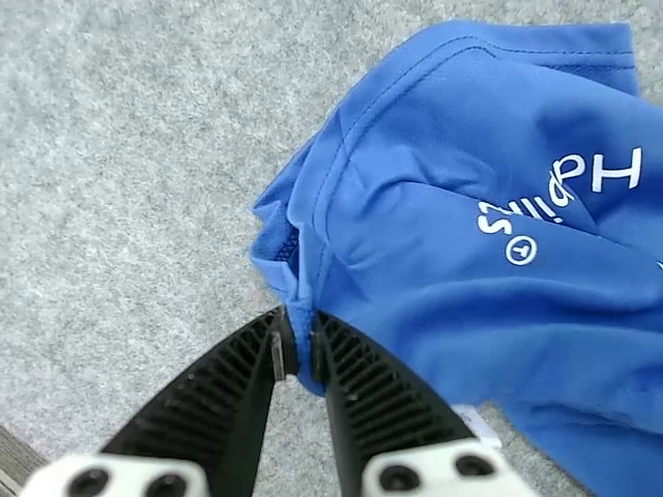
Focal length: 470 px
**Question:** Depth reading at the grey felt table @ (124, 156)?
A. 69.3 centimeters B. 38.2 centimeters C. 21.1 centimeters
**Answer:** C

**Question:** Compute the depth of the spot at (251, 380) in camera coordinates.
A. 10.2 centimeters B. 6.0 centimeters
**Answer:** A

**Question:** Find the depth of the spot at (659, 226).
A. 13.4 centimeters B. 6.7 centimeters C. 19.0 centimeters D. 9.5 centimeters
**Answer:** C

**Question:** what depth is the spot at (250, 94) at
A. 33.0 centimeters B. 20.4 centimeters
**Answer:** B

**Question:** Tell me the distance between the camera and the spot at (651, 177).
A. 18.4 centimeters B. 4.3 centimeters C. 2.1 centimeters D. 8.9 centimeters
**Answer:** A

**Question:** What depth does the camera see the spot at (60, 252) at?
A. 22.0 centimeters B. 11.7 centimeters
**Answer:** A

